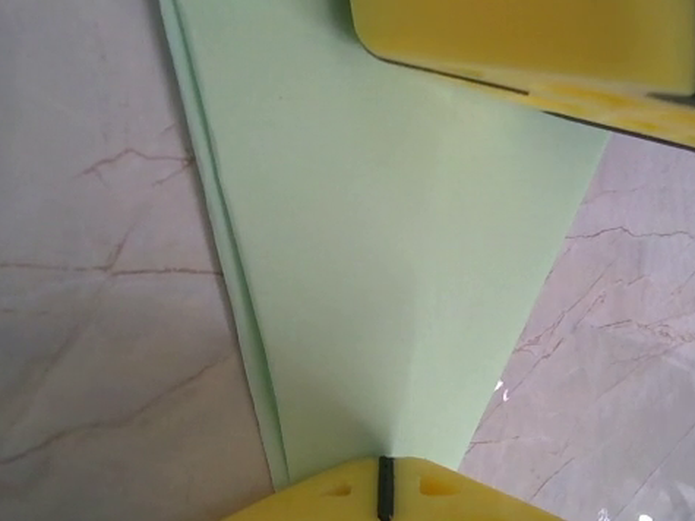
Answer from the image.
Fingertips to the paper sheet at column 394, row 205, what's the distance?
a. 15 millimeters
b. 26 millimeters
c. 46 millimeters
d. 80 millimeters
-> c. 46 millimeters
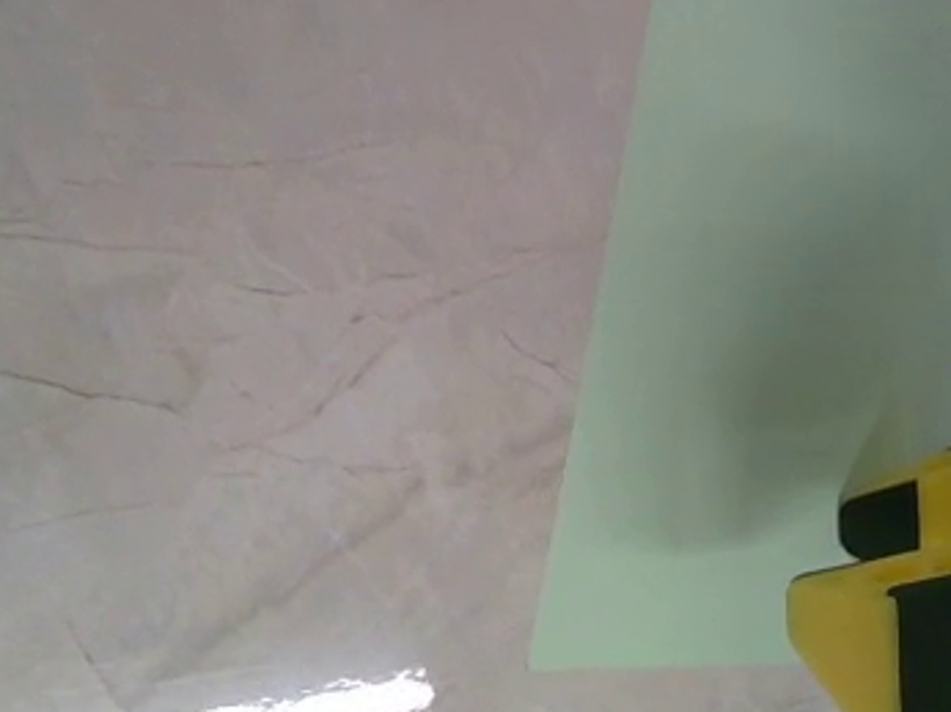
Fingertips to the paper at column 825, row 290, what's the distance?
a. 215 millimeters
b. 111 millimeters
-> a. 215 millimeters
